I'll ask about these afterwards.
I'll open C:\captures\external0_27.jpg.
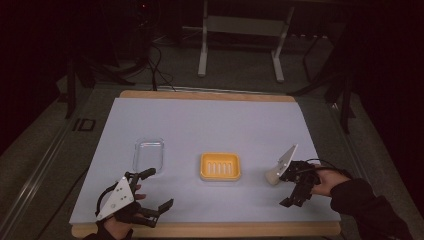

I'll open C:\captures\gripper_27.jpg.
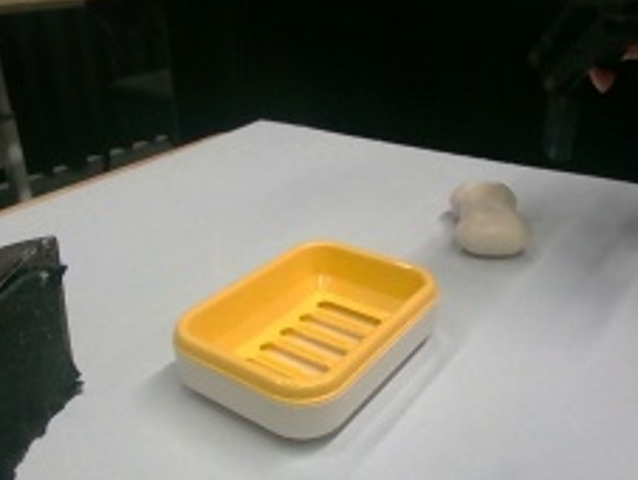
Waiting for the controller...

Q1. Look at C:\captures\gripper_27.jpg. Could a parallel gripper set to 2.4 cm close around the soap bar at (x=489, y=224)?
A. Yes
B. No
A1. B

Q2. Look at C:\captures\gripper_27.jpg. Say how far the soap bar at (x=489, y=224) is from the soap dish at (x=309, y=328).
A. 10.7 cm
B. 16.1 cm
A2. B

